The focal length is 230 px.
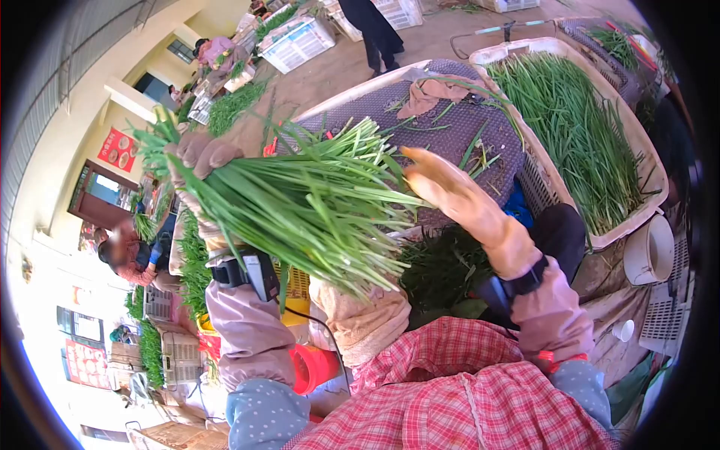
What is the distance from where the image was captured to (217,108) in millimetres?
1993

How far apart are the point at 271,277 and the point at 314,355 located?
60.8 cm

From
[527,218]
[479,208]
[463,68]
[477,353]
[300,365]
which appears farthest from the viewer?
[300,365]

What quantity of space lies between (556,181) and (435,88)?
376mm

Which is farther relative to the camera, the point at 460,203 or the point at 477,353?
the point at 477,353

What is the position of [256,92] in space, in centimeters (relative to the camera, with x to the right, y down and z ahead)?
(-98.9, -131.0, 196.1)

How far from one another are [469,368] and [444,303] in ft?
1.164

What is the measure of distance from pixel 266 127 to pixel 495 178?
164.1cm

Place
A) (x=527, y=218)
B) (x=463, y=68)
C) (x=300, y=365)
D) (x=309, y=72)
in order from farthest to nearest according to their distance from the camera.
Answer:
(x=309, y=72)
(x=300, y=365)
(x=527, y=218)
(x=463, y=68)

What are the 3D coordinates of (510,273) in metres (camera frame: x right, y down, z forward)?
(0.183, 0.062, 0.217)

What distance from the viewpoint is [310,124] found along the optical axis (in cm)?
71.8

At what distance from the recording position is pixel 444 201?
24.0 centimetres

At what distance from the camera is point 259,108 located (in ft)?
5.890

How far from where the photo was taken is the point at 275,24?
1615 millimetres

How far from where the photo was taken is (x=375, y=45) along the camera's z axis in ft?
3.201

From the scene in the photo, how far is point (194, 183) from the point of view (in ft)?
0.626

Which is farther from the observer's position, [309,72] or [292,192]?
[309,72]

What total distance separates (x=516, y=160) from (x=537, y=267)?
0.951ft

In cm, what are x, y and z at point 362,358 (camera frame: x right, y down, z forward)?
(2.0, 27.8, 40.2)

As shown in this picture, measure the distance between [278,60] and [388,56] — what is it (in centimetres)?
116.5

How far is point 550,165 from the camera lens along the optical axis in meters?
0.352

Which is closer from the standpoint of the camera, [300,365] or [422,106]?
[422,106]

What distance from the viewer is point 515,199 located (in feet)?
2.130
